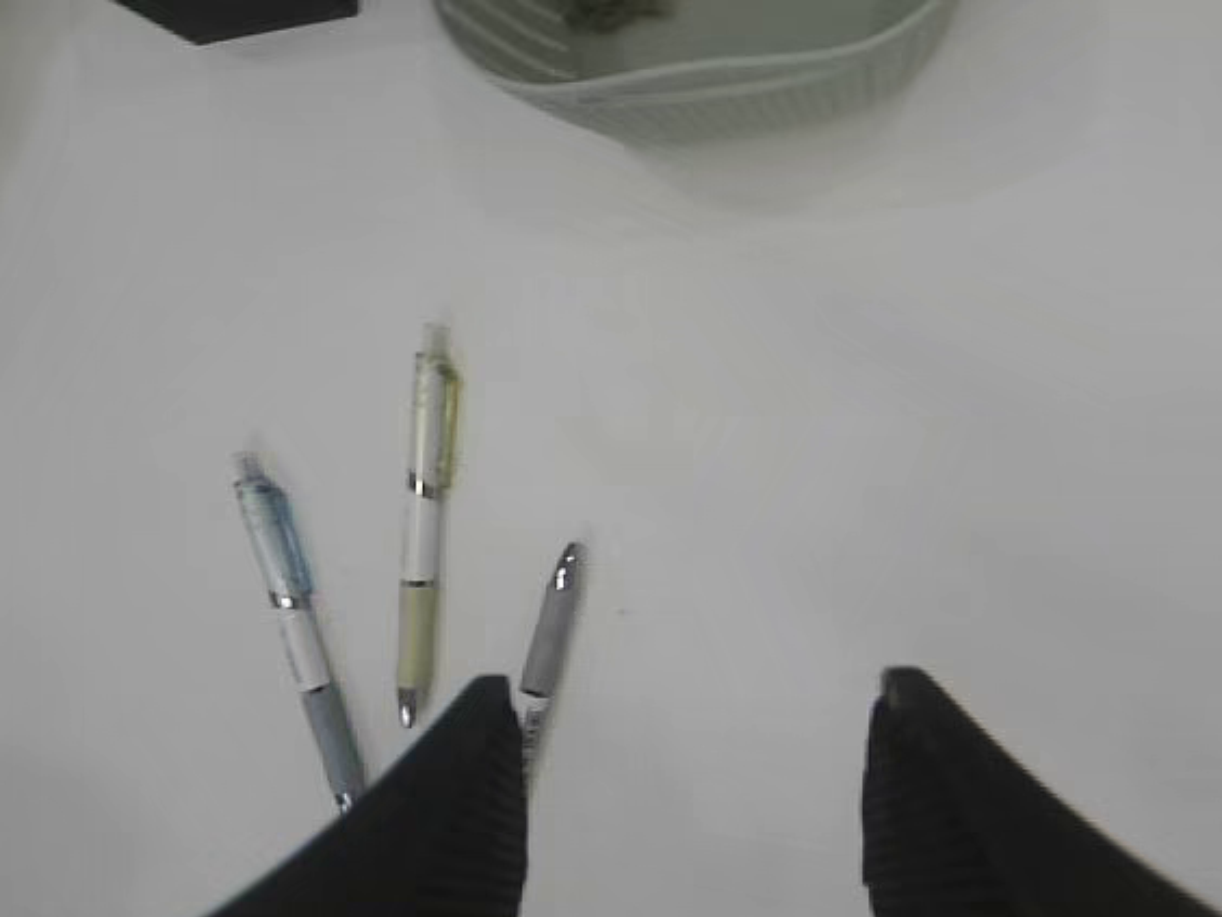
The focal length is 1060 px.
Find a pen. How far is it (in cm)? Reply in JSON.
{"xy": [436, 378], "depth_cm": 38.6}
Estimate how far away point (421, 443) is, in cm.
38.7
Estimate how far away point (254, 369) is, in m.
0.409
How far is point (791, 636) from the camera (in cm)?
36.5
